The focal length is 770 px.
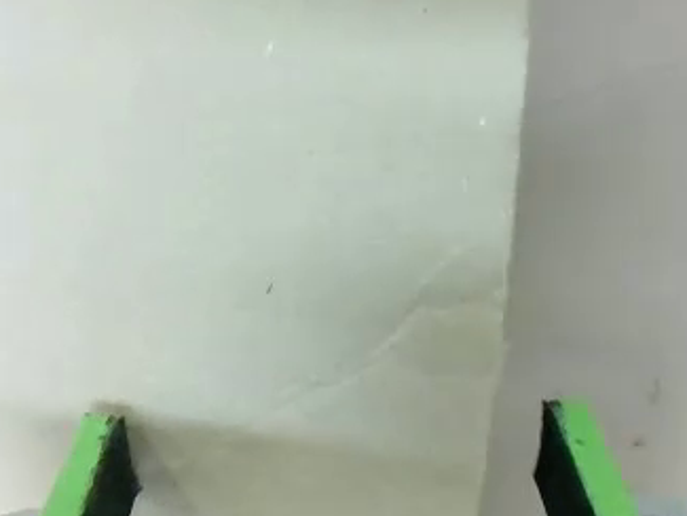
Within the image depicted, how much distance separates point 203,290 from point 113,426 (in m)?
0.03

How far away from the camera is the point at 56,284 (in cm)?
13.3

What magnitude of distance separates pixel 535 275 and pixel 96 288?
6.67 inches

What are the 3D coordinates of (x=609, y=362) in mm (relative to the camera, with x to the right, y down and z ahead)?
(98, 39, 269)

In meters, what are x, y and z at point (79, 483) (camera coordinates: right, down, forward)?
(-0.042, 0.037, 0.115)

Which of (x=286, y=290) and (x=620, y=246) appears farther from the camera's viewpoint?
(x=620, y=246)

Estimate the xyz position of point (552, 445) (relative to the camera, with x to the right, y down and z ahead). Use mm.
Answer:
(39, 34, 134)

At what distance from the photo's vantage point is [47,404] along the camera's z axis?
0.460 ft

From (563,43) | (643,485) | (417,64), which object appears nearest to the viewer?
(417,64)

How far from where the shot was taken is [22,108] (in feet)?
0.41

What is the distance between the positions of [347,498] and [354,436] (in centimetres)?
1.4

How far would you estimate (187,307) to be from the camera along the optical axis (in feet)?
0.43

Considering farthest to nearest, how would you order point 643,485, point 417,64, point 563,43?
point 643,485 > point 563,43 > point 417,64

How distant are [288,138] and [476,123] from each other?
3.0 centimetres

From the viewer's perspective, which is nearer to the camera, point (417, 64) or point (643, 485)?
point (417, 64)

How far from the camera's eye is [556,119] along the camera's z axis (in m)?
0.24

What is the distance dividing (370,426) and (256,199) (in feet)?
0.15

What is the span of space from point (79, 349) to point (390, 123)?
2.77 inches

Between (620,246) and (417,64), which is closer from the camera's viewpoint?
(417,64)

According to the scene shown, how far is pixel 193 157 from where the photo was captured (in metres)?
0.12

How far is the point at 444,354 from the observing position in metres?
0.13

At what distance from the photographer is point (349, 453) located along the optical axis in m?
0.14

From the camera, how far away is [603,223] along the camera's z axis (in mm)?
255
